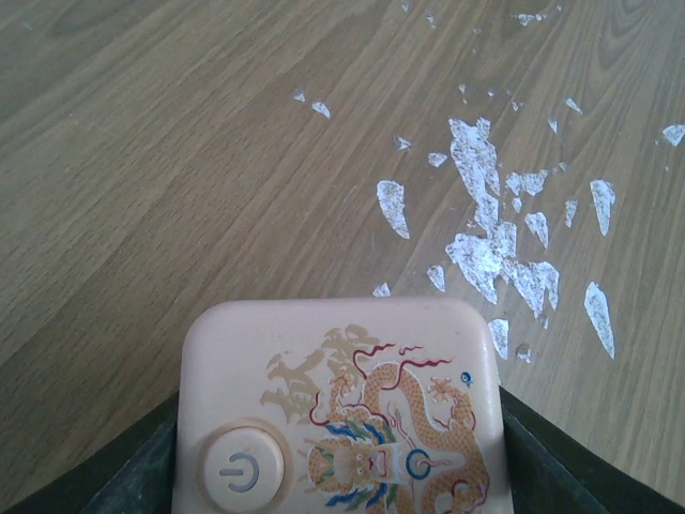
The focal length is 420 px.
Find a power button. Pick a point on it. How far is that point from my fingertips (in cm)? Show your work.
Where the fingertips would meet: pixel (344, 412), depth: about 9.5 cm
Power button: pixel (243, 460), depth: about 6.7 cm
Ahead = object depth - fingertip depth = 6.7 - 9.5 = -2.8 cm
Right of the fingertips: about -1.6 cm
Down from the fingertips: about -0.2 cm
Straight-line distance = sqrt(ahead^2 + right^2 + down^2) = sqrt((-2.8)^2 + (-1.6)^2 + (-0.2)^2) = 3.2 cm
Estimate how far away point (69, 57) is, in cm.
15.1
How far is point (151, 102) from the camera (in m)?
0.157
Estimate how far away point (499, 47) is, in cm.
23.2
